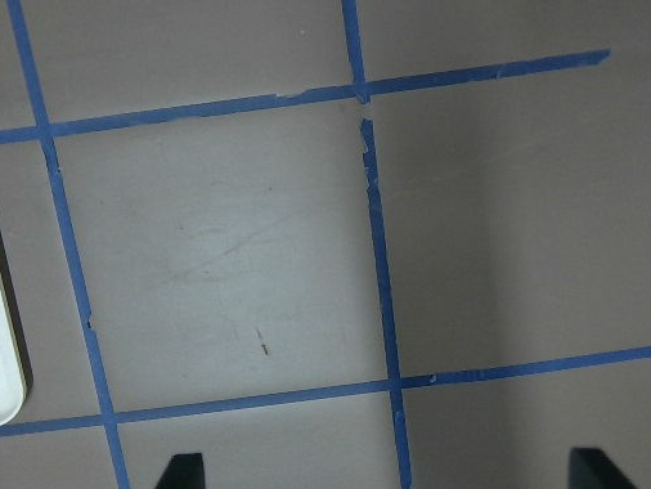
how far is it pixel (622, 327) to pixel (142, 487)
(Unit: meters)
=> I'd say 0.425 metres.
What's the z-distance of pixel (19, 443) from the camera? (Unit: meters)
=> It's roughly 0.508 metres from the lens.
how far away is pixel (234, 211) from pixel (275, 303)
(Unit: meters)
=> Around 0.080 metres.
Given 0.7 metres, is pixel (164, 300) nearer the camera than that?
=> yes
